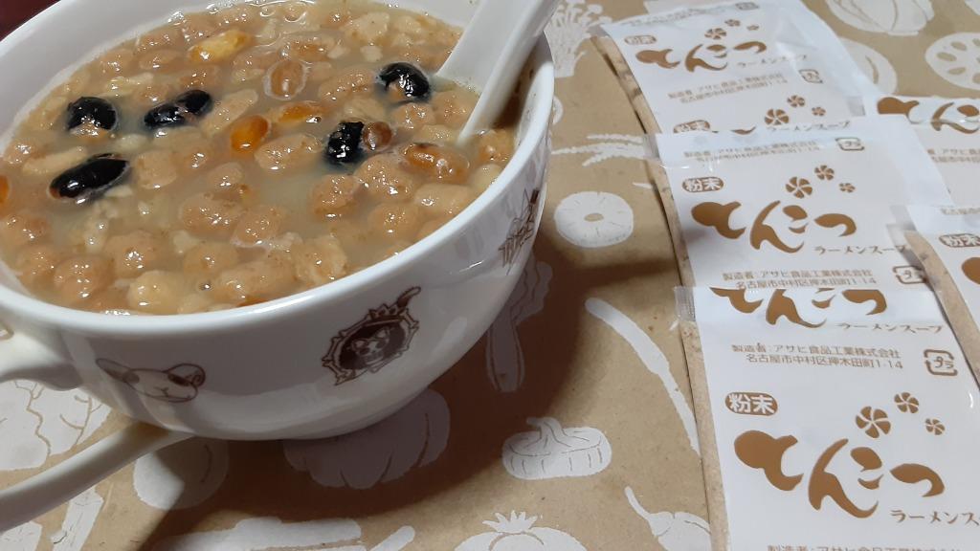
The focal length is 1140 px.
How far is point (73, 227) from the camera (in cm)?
20.2
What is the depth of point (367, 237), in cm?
19.3
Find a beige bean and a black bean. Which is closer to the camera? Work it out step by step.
Beige bean: at (256, 280), depth ≈ 18.3 cm
Black bean: at (90, 178), depth ≈ 20.6 cm
Comparison: 18.3 < 20.6
Closer: beige bean
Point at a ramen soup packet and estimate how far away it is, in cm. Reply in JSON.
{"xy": [797, 204], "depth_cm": 26.0}
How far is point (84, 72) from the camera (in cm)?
22.8
